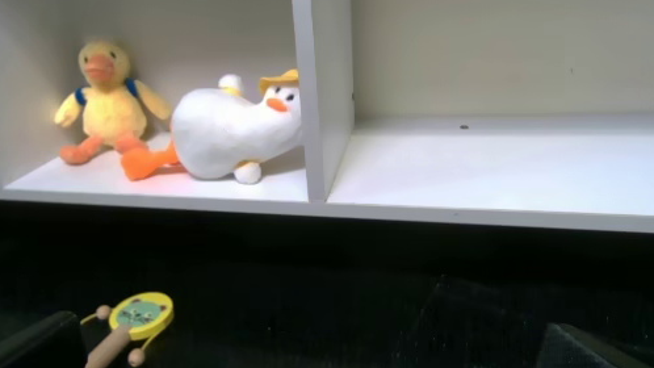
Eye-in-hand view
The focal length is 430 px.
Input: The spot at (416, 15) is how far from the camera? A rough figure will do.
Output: 0.44 m
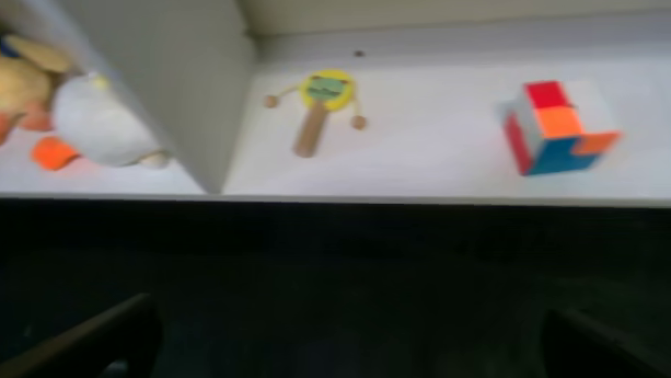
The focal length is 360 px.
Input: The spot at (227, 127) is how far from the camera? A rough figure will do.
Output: 0.32 m
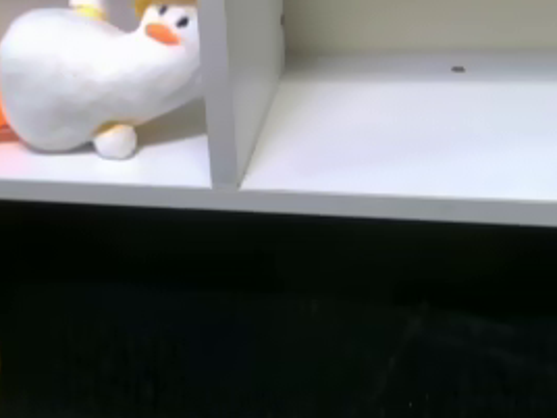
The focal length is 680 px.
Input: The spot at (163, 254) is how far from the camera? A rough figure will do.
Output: 0.43 m
